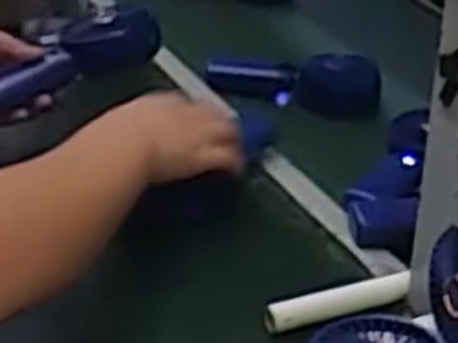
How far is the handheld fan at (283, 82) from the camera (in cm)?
115.9
